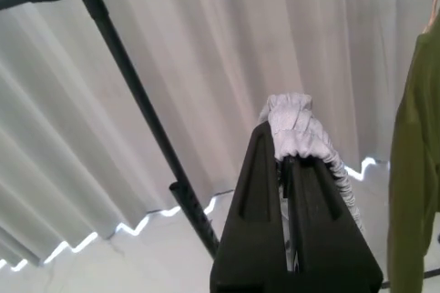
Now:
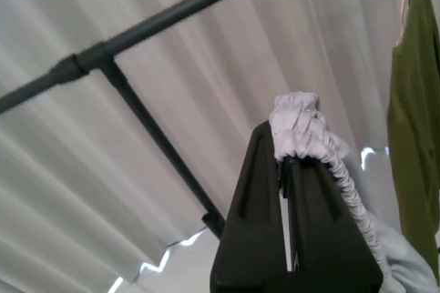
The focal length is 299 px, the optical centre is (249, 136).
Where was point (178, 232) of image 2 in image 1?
[160, 201]
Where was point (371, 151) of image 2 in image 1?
[372, 162]
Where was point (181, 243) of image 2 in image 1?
[162, 212]
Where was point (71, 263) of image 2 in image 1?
[49, 207]
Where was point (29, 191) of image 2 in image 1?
[19, 126]
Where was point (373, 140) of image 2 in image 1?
[378, 151]
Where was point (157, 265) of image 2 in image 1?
[133, 228]
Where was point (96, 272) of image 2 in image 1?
[74, 223]
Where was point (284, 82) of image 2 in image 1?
[298, 70]
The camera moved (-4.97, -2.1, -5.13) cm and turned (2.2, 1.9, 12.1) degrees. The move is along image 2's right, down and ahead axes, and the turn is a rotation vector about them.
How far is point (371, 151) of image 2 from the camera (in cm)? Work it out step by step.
In image 1: (372, 162)
Lens distortion: small
With the camera's turn undone = (372, 162) rotated by (-2.2, -1.9, -12.1) degrees = (365, 148)
Disparity in x = 365 - 371 = -6 px, too small to triangulate
Depth by eye ≈ 159.6 cm
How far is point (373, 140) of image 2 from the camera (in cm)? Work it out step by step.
In image 1: (378, 151)
Lens distortion: small
With the camera's turn undone = (378, 151) rotated by (-2.2, -1.9, -12.1) degrees = (368, 136)
Disparity in x = 368 - 373 = -5 px, too small to triangulate
Depth by eye ≈ 156.2 cm
